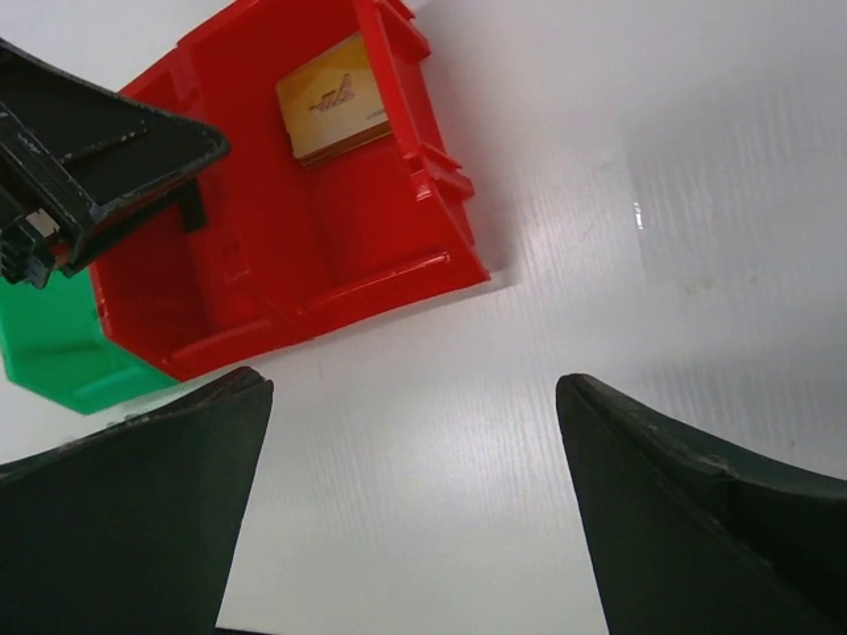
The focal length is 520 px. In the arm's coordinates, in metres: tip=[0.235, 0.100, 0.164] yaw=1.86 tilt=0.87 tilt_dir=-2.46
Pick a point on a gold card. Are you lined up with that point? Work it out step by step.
Gold card: pixel (331, 99)
Going straight down, the gripper lands at: (536, 332)
Offset right in the picture ≈ -0.123 m
Offset up in the picture ≈ 0.140 m
Picture right, in the arm's axes = (cos(yaw), sin(yaw)) = (cos(1.86), sin(1.86)) = (-0.285, 0.958)
Picture up, in the arm's axes = (-sin(yaw), cos(yaw)) = (-0.958, -0.285)
Move = offset right × picture right + offset up × picture up = -0.123 × (-0.285, 0.958) + 0.140 × (-0.958, -0.285) = (-0.099, -0.158) m
New position = tip + move = (0.235, 0.100) + (-0.099, -0.158) = (0.136, -0.058) m
Length of the move = √((-0.099)² + (-0.158)²) = 0.186 m
Lined up (within 0.02 m)? 0.186 ≥ 0.02, so no
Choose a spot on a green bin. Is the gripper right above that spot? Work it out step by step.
Green bin: pixel (60, 356)
Going straight down, the gripper lands at: (536, 332)
Offset right in the picture ≈ -0.356 m
Offset up in the picture ≈ -0.030 m
Picture right, in the arm's axes = (cos(yaw), sin(yaw)) = (cos(1.86), sin(1.86)) = (-0.285, 0.958)
Picture up, in the arm's axes = (-sin(yaw), cos(yaw)) = (-0.958, -0.285)
Move = offset right × picture right + offset up × picture up = -0.356 × (-0.285, 0.958) + (-0.030) × (-0.958, -0.285) = (0.130, -0.332) m
New position = tip + move = (0.235, 0.100) + (0.130, -0.332) = (0.365, -0.232) m
Length of the move = √(0.130² + (-0.332)²) = 0.357 m
Lined up (within 0.02 m)? 0.357 ≥ 0.02, so no
